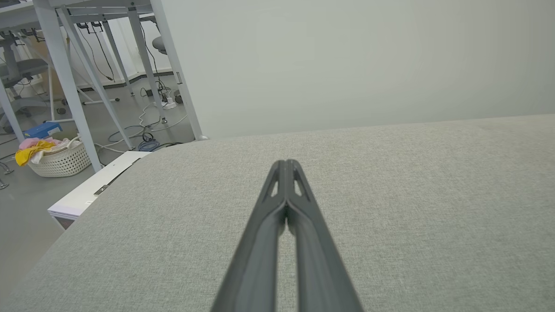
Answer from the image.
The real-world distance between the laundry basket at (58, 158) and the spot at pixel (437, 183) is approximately 1478 millimetres.
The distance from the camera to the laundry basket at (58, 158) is 1047 millimetres.
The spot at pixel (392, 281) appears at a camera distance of 202 millimetres.
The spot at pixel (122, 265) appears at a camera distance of 251 millimetres.
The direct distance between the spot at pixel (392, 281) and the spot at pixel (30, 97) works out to 3179 millimetres.
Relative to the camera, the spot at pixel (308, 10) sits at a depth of 539 millimetres.
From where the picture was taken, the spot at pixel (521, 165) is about 297 millimetres away.
